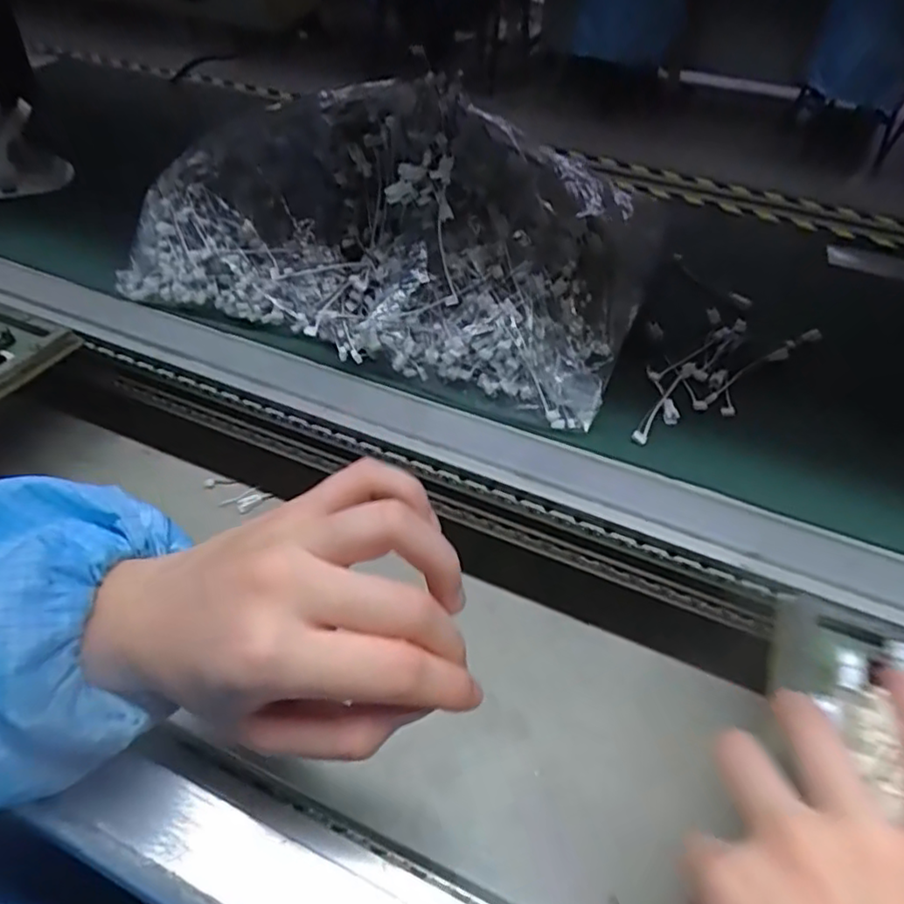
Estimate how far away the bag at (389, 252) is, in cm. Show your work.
Edge pixels: (164, 170), (637, 313)
Actual size ≈ 39.2 cm
Size in pixels = √((637 - 164)² + (313 - 170)²) = 494 px
Focal length ≈ 650 px
Depth = focal length × actual size / size in pixels = 650 × 39.2 / 494 = 51.6 cm
